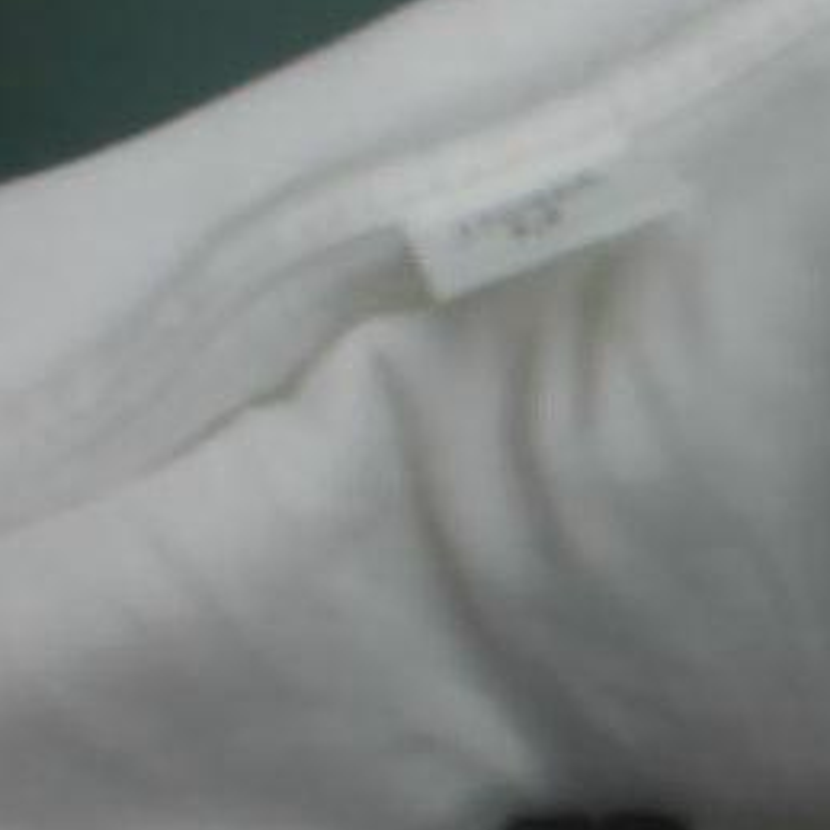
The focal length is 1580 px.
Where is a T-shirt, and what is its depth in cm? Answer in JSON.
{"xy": [235, 504], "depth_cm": 11.0}
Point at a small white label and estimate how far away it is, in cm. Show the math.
Location: (539, 213)
Edges: (418, 258), (661, 167)
Span in pixels = √((661 - 418)² + (258 - 167)²) = 259 px
Real span ≈ 2.0 cm
Distance from the camera = focal length × real span / span in pixels = 1580 × 2.0 / 259 = 12.2 cm
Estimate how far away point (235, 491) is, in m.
0.11
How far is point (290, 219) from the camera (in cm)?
11.6
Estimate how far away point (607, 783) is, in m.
0.12
